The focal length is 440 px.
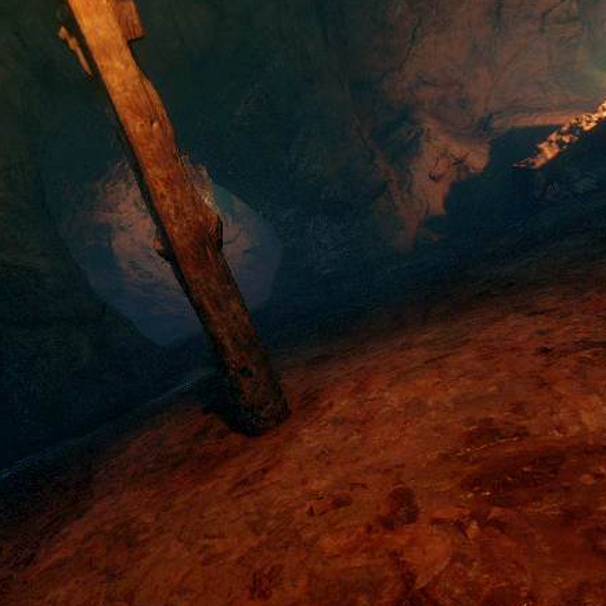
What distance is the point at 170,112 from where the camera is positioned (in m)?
9.57

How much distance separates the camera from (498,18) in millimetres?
10560

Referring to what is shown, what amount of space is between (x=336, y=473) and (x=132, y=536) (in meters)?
1.07

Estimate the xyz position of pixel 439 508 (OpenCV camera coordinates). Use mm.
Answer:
(427, 659, 1447)

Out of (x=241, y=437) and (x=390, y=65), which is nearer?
(x=241, y=437)

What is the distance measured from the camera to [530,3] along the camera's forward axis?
10312 mm

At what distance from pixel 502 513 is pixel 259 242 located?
53.1ft

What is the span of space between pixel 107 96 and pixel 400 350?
256 centimetres

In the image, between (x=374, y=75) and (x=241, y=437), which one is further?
(x=374, y=75)

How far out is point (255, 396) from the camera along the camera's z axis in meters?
2.70

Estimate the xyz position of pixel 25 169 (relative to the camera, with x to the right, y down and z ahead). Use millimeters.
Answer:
(-3859, -1846, 5831)

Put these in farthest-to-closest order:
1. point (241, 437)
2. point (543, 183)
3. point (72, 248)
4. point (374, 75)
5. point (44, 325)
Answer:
point (72, 248) → point (374, 75) → point (543, 183) → point (44, 325) → point (241, 437)

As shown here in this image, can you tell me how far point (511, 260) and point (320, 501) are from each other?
12.4 feet

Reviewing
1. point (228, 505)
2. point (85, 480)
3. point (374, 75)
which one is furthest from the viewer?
point (374, 75)

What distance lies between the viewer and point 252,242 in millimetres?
16855

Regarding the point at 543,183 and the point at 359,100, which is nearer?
the point at 543,183

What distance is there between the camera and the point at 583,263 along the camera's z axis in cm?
377

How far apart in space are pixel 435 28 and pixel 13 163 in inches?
342

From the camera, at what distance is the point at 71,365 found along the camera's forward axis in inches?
221

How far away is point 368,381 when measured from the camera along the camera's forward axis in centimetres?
279

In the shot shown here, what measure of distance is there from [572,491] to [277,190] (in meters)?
10.1

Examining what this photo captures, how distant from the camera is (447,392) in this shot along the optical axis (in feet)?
7.25

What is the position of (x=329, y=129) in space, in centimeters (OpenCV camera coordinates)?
(47, -334, 873)
